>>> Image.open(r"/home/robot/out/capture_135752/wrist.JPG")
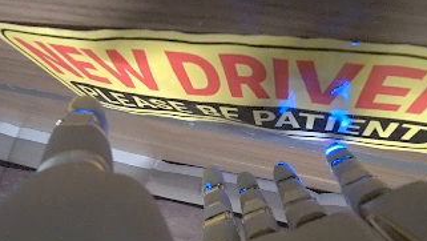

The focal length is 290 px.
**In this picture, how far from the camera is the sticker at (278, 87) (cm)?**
15.4 centimetres.

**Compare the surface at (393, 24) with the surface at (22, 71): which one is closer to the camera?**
The surface at (393, 24).

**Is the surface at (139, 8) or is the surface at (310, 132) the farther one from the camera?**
The surface at (310, 132).

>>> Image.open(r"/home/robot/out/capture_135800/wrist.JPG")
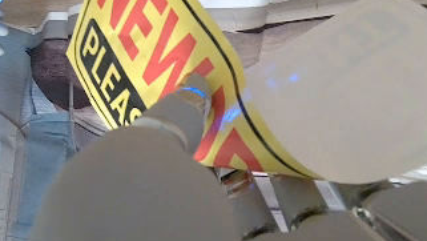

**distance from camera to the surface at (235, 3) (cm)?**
55.1 centimetres.

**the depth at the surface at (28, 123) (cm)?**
80.9 centimetres.

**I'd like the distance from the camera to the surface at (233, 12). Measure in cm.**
55.3 centimetres.

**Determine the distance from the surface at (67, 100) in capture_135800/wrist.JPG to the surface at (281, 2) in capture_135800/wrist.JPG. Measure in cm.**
50.7 centimetres.

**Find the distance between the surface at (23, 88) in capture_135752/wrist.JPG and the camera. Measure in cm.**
27.4 centimetres.

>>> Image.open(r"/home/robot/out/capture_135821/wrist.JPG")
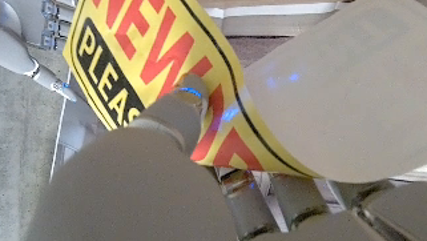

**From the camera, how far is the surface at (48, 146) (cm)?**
98.3 centimetres.

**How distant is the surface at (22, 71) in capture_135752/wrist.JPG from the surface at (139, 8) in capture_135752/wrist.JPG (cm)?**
16.0 centimetres.

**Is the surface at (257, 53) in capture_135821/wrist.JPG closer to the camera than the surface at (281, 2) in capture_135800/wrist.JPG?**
No.

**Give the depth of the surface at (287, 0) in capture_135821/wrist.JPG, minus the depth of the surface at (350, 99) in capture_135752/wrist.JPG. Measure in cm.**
44.1 centimetres.

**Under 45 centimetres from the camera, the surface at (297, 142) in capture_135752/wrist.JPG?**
Yes.

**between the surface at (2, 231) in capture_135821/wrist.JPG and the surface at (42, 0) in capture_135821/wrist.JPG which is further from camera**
The surface at (2, 231) in capture_135821/wrist.JPG.

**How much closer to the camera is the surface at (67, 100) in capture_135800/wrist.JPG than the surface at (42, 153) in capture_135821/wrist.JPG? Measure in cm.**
26.9 centimetres.

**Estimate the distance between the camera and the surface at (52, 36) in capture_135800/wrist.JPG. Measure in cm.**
72.5 centimetres.

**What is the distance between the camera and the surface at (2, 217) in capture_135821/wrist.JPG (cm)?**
86.7 centimetres.

